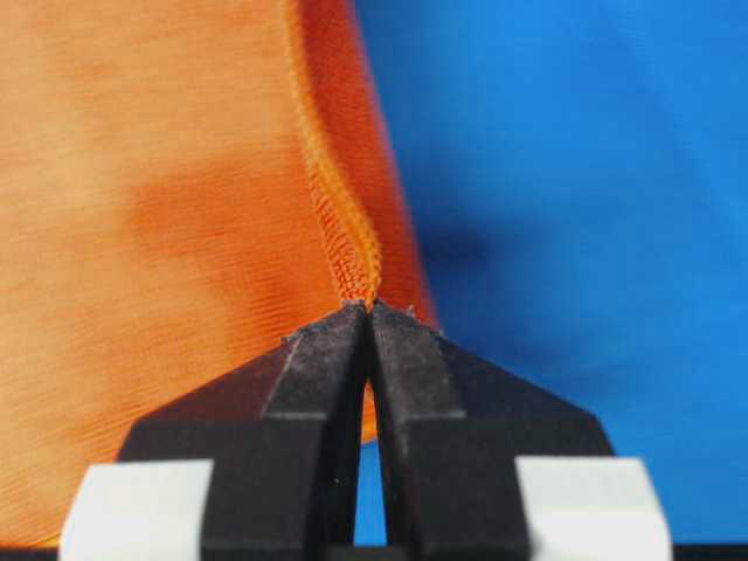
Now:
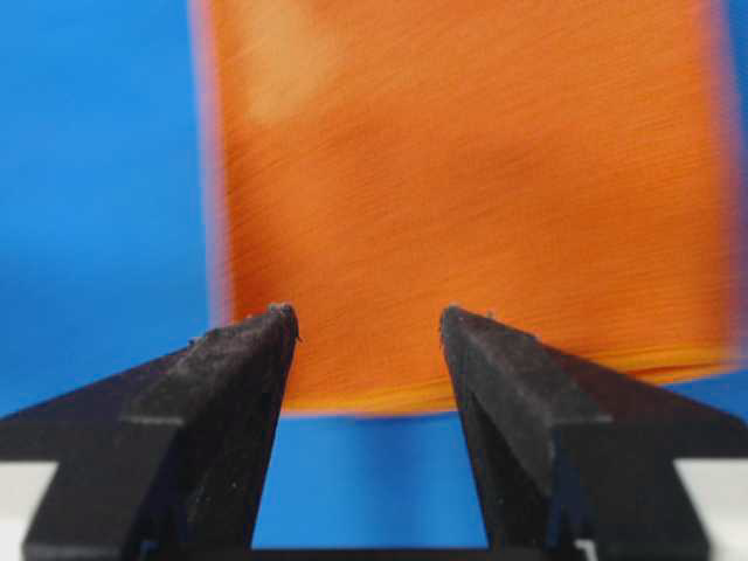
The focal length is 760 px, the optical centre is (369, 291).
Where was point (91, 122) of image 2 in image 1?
out of view
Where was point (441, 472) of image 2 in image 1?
out of view
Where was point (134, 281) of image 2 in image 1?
out of view
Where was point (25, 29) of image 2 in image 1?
out of view
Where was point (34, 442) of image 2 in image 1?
on the gripper
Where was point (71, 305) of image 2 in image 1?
out of view
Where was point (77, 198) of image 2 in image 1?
out of view
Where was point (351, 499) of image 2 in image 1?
out of view
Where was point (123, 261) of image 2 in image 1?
out of view
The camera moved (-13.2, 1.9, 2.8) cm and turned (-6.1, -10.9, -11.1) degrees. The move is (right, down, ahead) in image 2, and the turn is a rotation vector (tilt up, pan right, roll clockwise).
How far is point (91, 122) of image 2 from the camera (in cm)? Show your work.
Match in image 1: out of view, so can't triangulate
Depth by eye ≈ 26.4 cm
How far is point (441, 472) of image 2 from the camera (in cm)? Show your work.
Match in image 1: out of view, so can't triangulate
Depth by eye ≈ 21.9 cm
